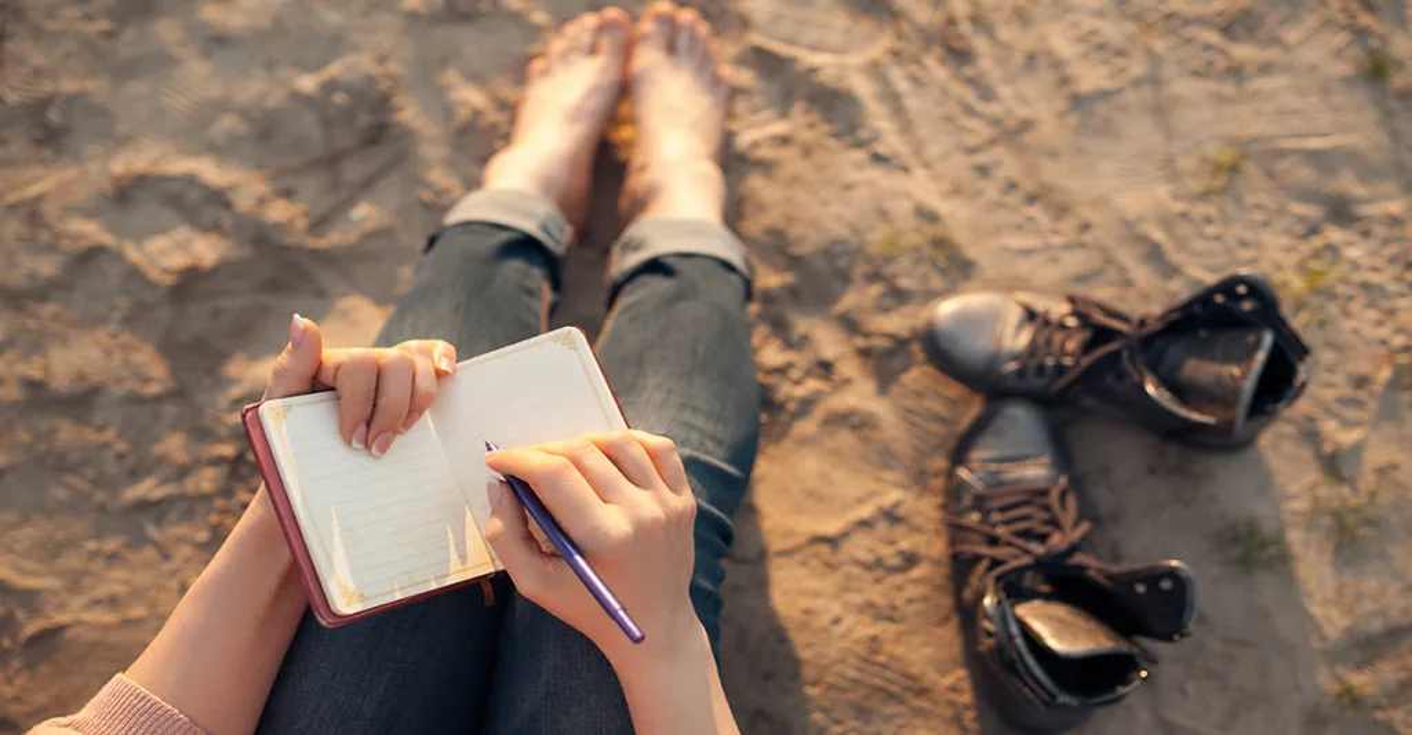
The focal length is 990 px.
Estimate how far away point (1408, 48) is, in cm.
102.7
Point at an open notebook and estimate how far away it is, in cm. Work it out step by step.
Position in the image: (419, 475)
Endpoints: (290, 548), (597, 367)
Span in pixels = √((597 − 290)² + (548 − 367)²) = 356 px
True span ≈ 20.2 cm
Distance from the camera = focal length × true span ÷ span in pixels = 990 × 20.2 ÷ 356 = 56.2 cm
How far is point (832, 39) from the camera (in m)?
1.052
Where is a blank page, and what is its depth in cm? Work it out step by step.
Position in the image: (519, 407)
Endpoints: (446, 448), (594, 361)
Span in pixels = √((594 − 446)² + (448 − 361)²) = 172 px
True span ≈ 10.4 cm
Distance from the camera = focal length × true span ÷ span in pixels = 990 × 10.4 ÷ 172 = 59.9 cm
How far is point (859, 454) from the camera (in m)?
0.932
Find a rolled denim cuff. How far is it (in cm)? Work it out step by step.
Position in the image: (673, 244)
Endpoints: (612, 250), (743, 243)
Span in pixels = √((743 − 612)² + (250 − 243)²) = 131 px
True span ≈ 10.9 cm
Distance from the camera = focal length × true span ÷ span in pixels = 990 × 10.9 ÷ 131 = 82.4 cm
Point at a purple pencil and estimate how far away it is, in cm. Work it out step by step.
Position in the image: (572, 555)
Endpoints: (486, 440), (640, 641)
Span in pixels = √((640 − 486)² + (641 − 440)²) = 253 px
True span ≈ 12.7 cm
Distance from the camera = focal length × true span ÷ span in pixels = 990 × 12.7 ÷ 253 = 49.7 cm
